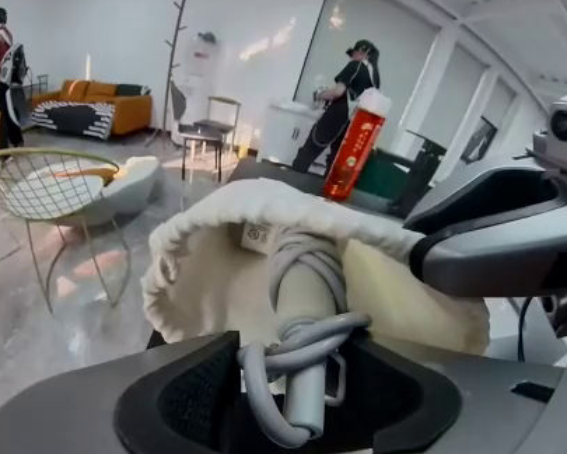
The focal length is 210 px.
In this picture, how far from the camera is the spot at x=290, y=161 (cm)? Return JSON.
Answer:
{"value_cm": 245}
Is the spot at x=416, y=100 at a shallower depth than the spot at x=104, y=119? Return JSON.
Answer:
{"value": false}
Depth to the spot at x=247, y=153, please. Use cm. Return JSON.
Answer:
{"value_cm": 270}
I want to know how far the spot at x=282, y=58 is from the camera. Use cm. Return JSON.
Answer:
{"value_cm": 216}
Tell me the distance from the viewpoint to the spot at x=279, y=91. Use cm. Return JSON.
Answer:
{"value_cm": 239}
